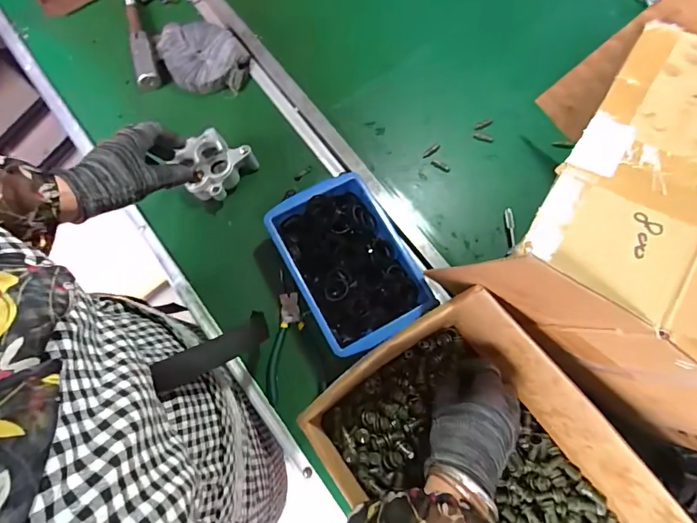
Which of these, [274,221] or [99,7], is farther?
[99,7]

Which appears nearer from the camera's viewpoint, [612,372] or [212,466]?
[212,466]

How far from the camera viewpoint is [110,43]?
0.64 m

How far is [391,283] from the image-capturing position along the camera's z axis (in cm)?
52.2

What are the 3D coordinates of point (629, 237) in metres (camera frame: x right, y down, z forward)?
(0.219, -0.019, 0.330)

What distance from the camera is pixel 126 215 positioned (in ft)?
1.86

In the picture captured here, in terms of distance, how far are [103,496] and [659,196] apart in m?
0.41

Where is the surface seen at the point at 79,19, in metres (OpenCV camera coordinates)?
(-0.421, -0.379, 0.660)

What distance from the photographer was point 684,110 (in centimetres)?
36.3

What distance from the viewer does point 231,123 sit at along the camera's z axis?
0.63 metres

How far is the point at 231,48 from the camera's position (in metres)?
0.63

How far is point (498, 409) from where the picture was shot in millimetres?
375

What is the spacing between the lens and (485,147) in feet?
2.02

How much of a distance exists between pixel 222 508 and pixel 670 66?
1.775 ft

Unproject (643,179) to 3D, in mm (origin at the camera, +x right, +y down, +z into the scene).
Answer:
(241, -67, 345)

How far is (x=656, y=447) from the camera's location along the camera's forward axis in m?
0.52

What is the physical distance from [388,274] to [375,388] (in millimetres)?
137

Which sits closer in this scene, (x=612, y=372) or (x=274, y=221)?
(x=612, y=372)

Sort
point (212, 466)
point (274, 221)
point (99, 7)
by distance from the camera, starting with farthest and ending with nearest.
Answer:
point (99, 7), point (274, 221), point (212, 466)

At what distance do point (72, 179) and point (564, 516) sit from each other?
1.918ft

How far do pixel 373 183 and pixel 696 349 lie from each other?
0.40 metres

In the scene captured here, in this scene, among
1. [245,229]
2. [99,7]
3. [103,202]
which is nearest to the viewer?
[103,202]

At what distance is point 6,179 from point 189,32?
381 mm
